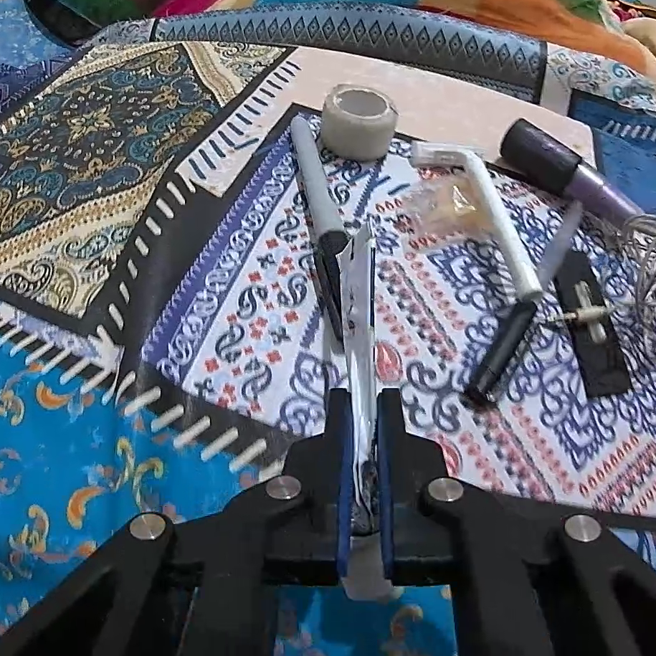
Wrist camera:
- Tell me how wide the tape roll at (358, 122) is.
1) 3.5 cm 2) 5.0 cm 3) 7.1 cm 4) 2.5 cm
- 1) 3.5 cm
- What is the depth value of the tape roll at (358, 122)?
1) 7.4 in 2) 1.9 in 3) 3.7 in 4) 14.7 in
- 1) 7.4 in
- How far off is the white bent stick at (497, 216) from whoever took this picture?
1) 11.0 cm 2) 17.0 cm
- 2) 17.0 cm
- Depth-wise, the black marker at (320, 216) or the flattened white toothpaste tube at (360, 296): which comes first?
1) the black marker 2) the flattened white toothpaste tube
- 2) the flattened white toothpaste tube
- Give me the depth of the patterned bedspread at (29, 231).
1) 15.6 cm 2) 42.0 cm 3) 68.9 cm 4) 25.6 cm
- 1) 15.6 cm
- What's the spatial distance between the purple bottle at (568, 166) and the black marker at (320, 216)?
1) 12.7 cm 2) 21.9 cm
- 1) 12.7 cm
